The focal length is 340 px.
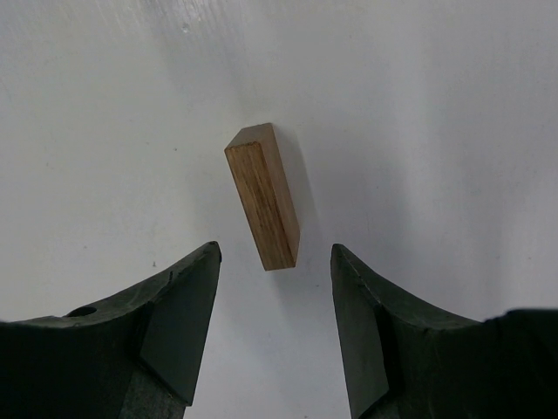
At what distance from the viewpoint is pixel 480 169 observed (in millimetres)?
154

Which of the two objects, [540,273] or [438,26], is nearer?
[438,26]

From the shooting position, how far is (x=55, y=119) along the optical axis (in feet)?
0.537

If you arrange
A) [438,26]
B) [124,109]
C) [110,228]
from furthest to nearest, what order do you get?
[110,228], [124,109], [438,26]

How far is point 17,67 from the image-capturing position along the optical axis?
0.154m

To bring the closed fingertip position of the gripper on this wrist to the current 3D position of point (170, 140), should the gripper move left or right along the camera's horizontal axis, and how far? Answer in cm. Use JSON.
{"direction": "left", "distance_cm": 5.0}

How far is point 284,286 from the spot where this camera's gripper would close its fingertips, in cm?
5.6

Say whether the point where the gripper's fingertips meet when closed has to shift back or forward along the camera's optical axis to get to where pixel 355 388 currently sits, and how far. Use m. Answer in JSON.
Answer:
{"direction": "back", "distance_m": 0.056}

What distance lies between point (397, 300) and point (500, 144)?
0.104 metres

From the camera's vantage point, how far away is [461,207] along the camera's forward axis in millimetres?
163

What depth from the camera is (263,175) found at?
0.133 m

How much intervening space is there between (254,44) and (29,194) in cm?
14.8

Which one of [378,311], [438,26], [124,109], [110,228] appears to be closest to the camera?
[378,311]

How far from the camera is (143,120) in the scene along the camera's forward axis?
159 mm

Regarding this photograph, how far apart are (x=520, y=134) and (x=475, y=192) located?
0.030 metres

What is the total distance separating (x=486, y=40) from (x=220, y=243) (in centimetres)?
15.2

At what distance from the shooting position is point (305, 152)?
158 millimetres

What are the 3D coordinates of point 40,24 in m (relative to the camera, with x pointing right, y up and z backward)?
(-0.104, 0.078, -0.144)

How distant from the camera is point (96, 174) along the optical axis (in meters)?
0.176

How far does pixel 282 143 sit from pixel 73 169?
0.360 ft

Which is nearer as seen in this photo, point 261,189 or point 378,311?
point 378,311

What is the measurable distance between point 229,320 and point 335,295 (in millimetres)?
107

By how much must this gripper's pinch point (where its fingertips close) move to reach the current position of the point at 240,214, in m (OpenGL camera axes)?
(-0.018, 0.015, -0.029)

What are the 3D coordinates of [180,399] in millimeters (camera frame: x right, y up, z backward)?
(-31, -56, -99)

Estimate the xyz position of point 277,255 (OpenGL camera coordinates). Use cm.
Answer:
(-0.4, -2.1, -15.0)

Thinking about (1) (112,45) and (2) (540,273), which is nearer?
(1) (112,45)

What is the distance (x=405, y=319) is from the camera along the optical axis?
0.069 metres
